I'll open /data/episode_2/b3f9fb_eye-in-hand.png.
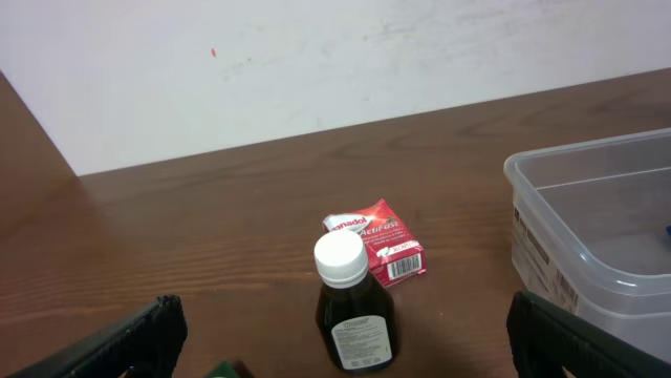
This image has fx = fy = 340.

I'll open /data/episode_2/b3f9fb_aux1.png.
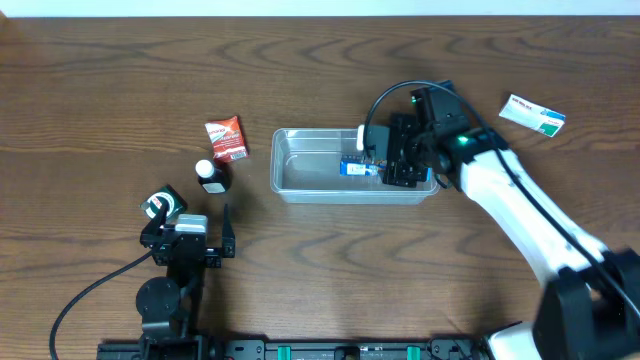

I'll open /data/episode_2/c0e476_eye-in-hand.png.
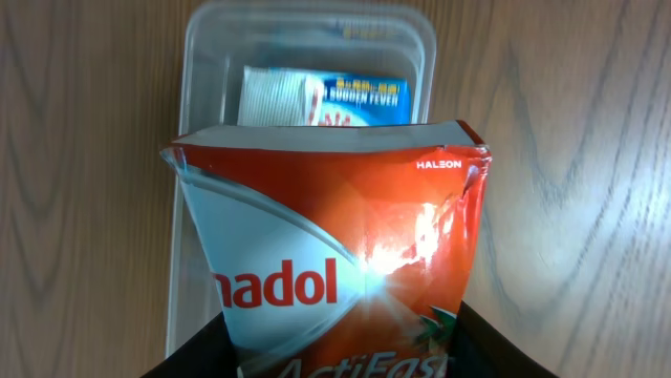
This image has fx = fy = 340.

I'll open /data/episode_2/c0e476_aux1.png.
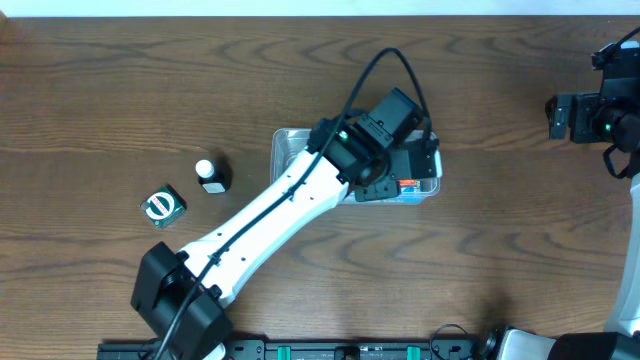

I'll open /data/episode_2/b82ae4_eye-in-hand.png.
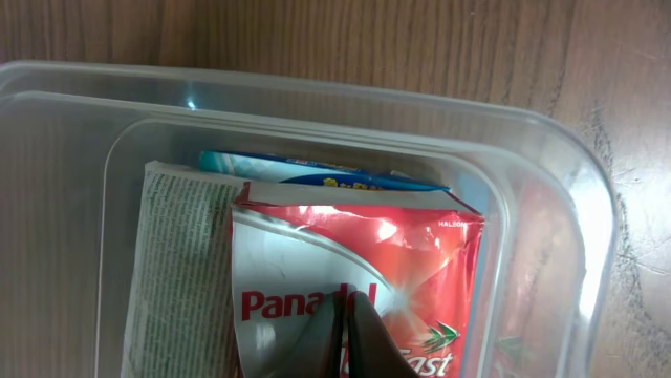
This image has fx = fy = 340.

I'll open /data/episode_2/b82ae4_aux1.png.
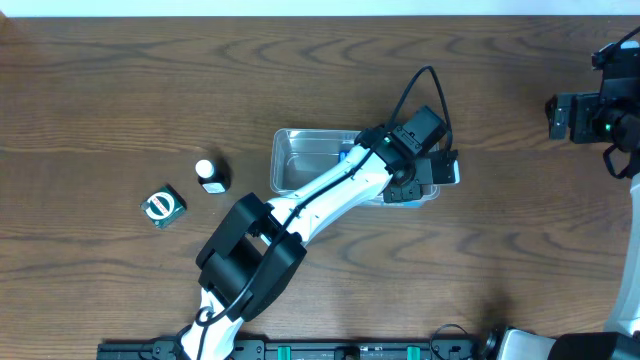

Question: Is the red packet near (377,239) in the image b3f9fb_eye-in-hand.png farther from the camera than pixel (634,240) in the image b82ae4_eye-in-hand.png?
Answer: yes

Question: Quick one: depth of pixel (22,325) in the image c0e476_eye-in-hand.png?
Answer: about 376 millimetres

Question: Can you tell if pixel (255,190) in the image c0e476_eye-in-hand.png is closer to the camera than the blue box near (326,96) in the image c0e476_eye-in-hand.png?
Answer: yes

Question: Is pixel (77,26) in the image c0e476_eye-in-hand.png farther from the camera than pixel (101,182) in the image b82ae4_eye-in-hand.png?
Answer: yes

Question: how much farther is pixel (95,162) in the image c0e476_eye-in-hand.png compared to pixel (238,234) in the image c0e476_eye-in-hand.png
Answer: about 264 millimetres

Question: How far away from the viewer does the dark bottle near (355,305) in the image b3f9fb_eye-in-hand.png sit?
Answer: about 205 millimetres

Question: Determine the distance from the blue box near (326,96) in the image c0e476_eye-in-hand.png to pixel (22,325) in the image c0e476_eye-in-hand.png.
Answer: about 433 millimetres

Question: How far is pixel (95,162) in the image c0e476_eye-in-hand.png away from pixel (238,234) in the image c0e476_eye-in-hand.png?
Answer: about 345 millimetres

